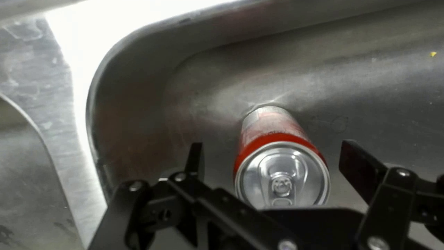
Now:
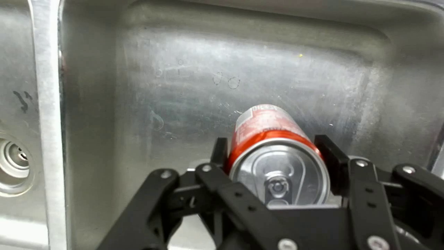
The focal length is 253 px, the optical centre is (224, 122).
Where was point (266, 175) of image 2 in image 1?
moved
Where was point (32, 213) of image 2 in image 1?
out of view
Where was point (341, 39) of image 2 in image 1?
out of view
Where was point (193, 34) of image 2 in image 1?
[263, 78]
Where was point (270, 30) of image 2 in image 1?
[376, 34]
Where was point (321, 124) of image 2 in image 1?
out of view
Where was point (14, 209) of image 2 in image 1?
out of view
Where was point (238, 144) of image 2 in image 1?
moved
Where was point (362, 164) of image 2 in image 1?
on the gripper
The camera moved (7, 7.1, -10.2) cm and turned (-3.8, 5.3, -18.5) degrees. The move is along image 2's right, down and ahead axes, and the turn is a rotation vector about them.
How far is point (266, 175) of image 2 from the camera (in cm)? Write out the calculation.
In image 1: it moved, so can't triangulate
Depth by eye ≈ 13.9 cm
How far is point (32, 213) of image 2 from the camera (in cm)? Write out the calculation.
In image 1: out of view, so can't triangulate
Depth by eye ≈ 44.9 cm
